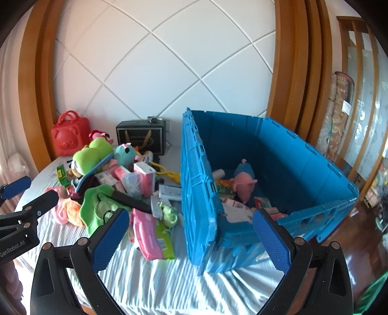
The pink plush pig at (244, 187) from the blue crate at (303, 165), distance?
23.1 centimeters
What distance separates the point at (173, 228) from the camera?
44.9 centimeters
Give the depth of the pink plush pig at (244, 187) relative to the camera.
51.9 centimeters
